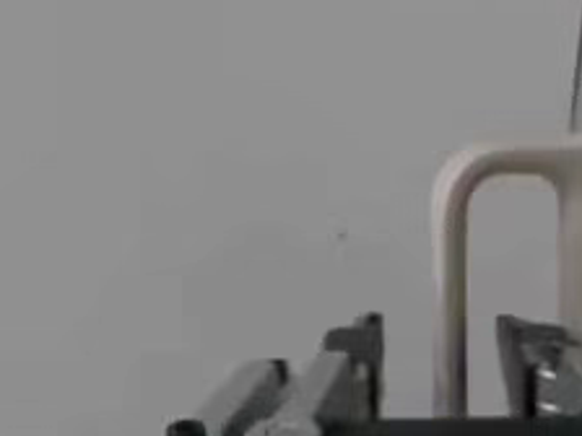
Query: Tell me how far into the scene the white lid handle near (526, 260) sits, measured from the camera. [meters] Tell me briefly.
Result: Close to 0.514 m.
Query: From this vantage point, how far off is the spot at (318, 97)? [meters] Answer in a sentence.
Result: That's 0.509 m.
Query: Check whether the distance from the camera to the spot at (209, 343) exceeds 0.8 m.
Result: No
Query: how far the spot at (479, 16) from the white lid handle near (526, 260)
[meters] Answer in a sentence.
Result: It's about 0.150 m.
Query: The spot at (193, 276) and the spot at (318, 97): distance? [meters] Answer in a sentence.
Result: I'd say 0.133 m.
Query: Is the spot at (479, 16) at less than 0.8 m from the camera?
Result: Yes
